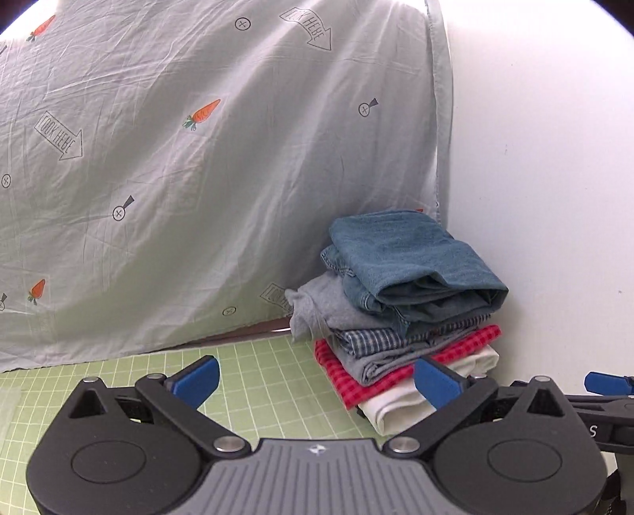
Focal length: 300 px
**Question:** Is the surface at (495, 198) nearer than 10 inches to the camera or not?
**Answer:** no

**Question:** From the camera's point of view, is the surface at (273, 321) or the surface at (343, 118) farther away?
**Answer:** the surface at (273, 321)

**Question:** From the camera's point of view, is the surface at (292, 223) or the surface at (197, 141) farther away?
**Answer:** the surface at (292, 223)

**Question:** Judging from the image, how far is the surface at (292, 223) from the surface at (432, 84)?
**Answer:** 16.4 inches

